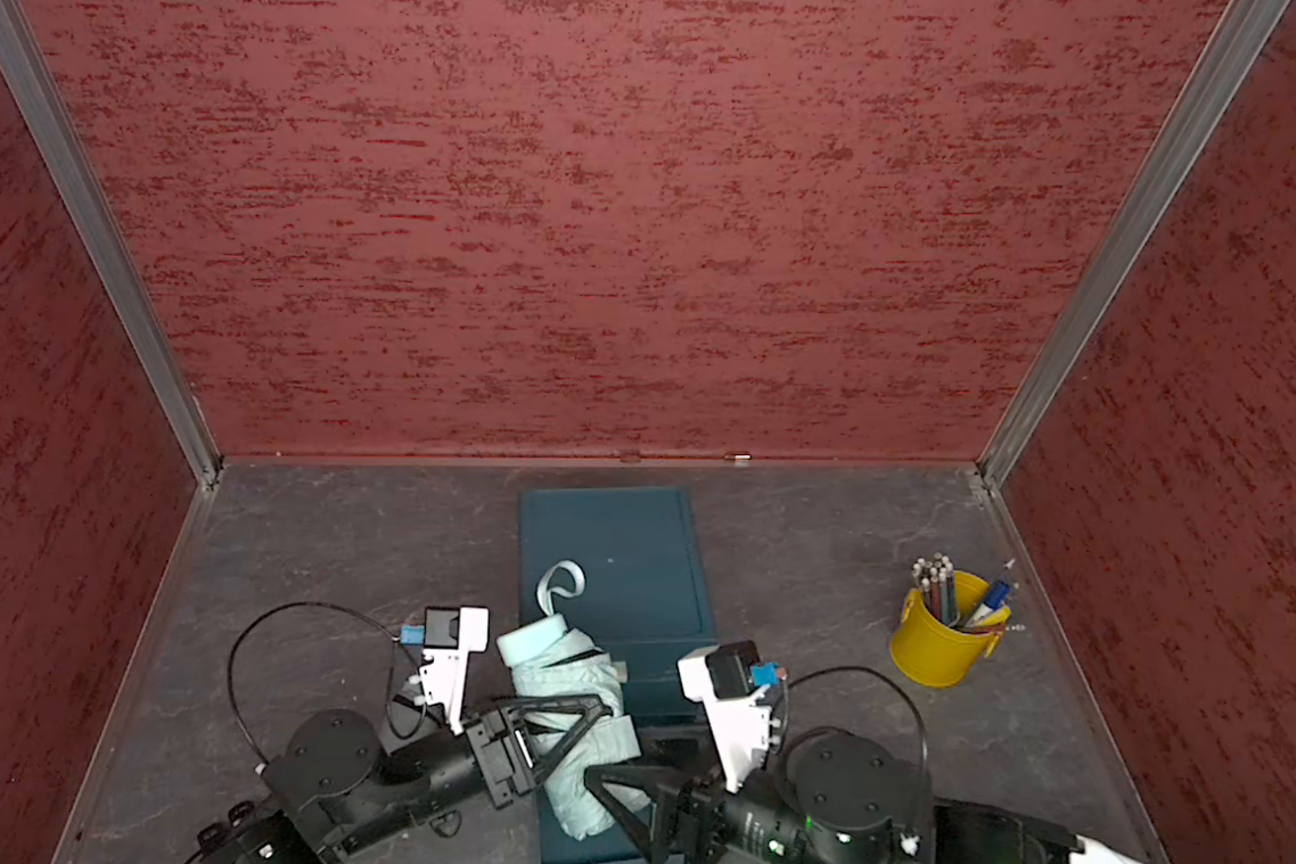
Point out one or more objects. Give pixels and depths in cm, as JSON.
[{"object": "yellow pen cup", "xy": [969, 590], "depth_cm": 97.7}, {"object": "pens in cup", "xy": [936, 574], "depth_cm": 89.4}]
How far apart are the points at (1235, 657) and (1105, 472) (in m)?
0.28
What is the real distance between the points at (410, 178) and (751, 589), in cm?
65.6
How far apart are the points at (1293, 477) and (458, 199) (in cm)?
88.4
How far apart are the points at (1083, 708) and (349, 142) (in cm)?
109.8
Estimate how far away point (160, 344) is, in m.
1.08
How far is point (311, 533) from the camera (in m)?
1.15
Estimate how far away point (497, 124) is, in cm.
87.6
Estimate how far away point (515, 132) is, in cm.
88.2
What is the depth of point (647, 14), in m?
0.79
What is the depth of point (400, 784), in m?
0.57
